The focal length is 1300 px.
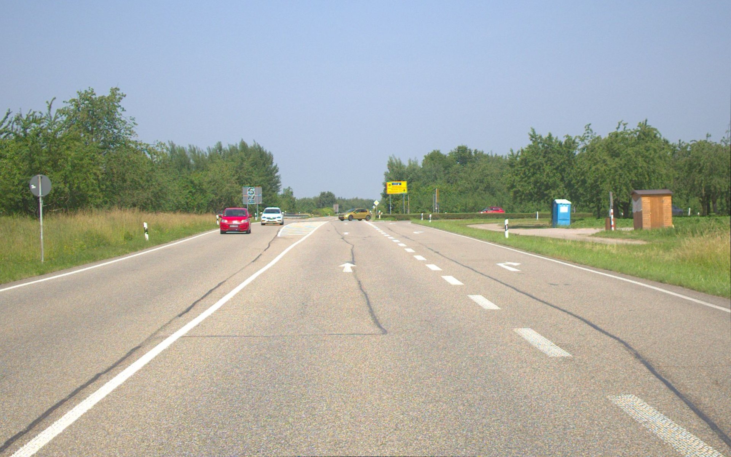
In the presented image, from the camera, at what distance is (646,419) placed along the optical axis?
9635 mm

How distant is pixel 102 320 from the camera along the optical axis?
60.2 ft

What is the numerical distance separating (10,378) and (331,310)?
8.10 m

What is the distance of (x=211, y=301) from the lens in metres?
21.8

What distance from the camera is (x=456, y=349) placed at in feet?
47.2

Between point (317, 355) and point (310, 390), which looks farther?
point (317, 355)

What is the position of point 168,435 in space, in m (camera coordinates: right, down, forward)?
(-1.35, 1.45, 9.01)

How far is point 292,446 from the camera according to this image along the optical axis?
27.8ft

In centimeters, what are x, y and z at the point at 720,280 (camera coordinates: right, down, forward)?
(688, 108, 2513)

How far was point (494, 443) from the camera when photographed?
8.65 meters

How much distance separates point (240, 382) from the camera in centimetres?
1175

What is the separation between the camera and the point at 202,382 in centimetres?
1174

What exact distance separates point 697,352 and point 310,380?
4554 mm

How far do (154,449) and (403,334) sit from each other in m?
7.86

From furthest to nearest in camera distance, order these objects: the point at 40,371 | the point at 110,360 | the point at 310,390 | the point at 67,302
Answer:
1. the point at 67,302
2. the point at 110,360
3. the point at 40,371
4. the point at 310,390

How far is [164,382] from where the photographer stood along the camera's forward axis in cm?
1173

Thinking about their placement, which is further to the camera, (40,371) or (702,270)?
(702,270)

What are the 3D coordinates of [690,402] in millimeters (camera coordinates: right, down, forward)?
(2583, 1404, 10309)

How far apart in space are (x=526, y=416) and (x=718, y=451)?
185cm

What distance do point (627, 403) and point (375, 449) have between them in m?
2.82

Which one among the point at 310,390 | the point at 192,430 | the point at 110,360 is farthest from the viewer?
the point at 110,360

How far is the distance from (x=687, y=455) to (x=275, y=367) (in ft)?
17.9

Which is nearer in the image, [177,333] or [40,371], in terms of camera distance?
[40,371]
